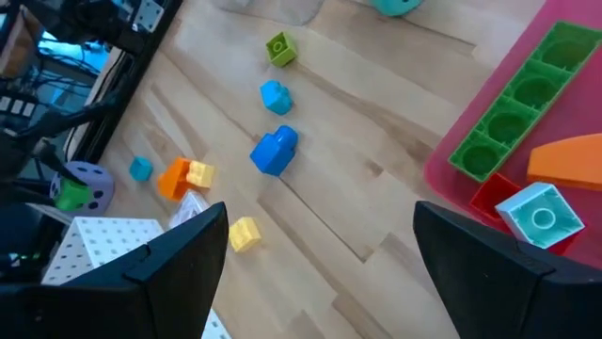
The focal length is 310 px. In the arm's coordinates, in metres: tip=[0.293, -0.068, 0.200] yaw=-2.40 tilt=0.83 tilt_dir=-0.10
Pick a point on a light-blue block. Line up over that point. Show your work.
Light-blue block: pixel (538, 215)
Going straight down, the gripper lands at: (447, 230)
Error right in the picture ≈ 0.064 m
Error up in the picture ≈ 0.005 m
Picture right, in the arm's axes = (cos(yaw), sin(yaw)) = (cos(-2.40), sin(-2.40)) = (-0.737, -0.675)
Picture up, in the arm's axes = (-sin(yaw), cos(yaw)) = (0.675, -0.737)
Move = error right × picture right + error up × picture up = 0.064 × (-0.737, -0.675) + 0.005 × (0.675, -0.737) = (-0.044, -0.047) m
Target = tip + move = (0.293, -0.068) + (-0.044, -0.047) = (0.249, -0.115) m
Distance to move = √((-0.044)² + (-0.047)²) = 0.064 m
Lined up already (within 0.02 m)? 0.064 ≥ 0.02, so no
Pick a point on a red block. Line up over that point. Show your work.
Red block: pixel (499, 188)
Going straight down, the gripper lands at: (447, 230)
Error right in the picture ≈ 0.045 m
Error up in the picture ≈ 0.028 m
Picture right, in the arm's axes = (cos(yaw), sin(yaw)) = (cos(-2.40), sin(-2.40)) = (-0.737, -0.675)
Picture up, in the arm's axes = (-sin(yaw), cos(yaw)) = (0.675, -0.737)
Move = error right × picture right + error up × picture up = 0.045 × (-0.737, -0.675) + 0.028 × (0.675, -0.737) = (-0.014, -0.051) m
Target = tip + move = (0.293, -0.068) + (-0.014, -0.051) = (0.279, -0.119) m
Distance to move = √((-0.014)² + (-0.051)²) = 0.053 m
Lined up already (within 0.02 m)? 0.053 ≥ 0.02, so no
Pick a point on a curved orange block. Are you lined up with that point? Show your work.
Curved orange block: pixel (565, 161)
Going straight down, the gripper lands at: (447, 230)
Error right in the picture ≈ 0.086 m
Error up in the picture ≈ 0.045 m
Picture right, in the arm's axes = (cos(yaw), sin(yaw)) = (cos(-2.40), sin(-2.40)) = (-0.737, -0.675)
Picture up, in the arm's axes = (-sin(yaw), cos(yaw)) = (0.675, -0.737)
Move = error right × picture right + error up × picture up = 0.086 × (-0.737, -0.675) + 0.045 × (0.675, -0.737) = (-0.033, -0.091) m
Target = tip + move = (0.293, -0.068) + (-0.033, -0.091) = (0.260, -0.159) m
Distance to move = √((-0.033)² + (-0.091)²) = 0.097 m
Lined up (within 0.02 m)? 0.097 ≥ 0.02, so no
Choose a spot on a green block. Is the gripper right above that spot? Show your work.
Green block: pixel (280, 46)
Going straight down, the gripper lands at: (447, 230)
Error right in the picture ≈ -0.172 m
Error up in the picture ≈ 0.236 m
Picture right, in the arm's axes = (cos(yaw), sin(yaw)) = (cos(-2.40), sin(-2.40)) = (-0.737, -0.675)
Picture up, in the arm's axes = (-sin(yaw), cos(yaw)) = (0.675, -0.737)
Move = error right × picture right + error up × picture up = -0.172 × (-0.737, -0.675) + 0.236 × (0.675, -0.737) = (0.286, -0.058) m
Target = tip + move = (0.293, -0.068) + (0.286, -0.058) = (0.579, -0.126) m
Distance to move = √(0.286² + (-0.058)²) = 0.292 m
Lined up (within 0.02 m)? 0.292 ≥ 0.02, so no
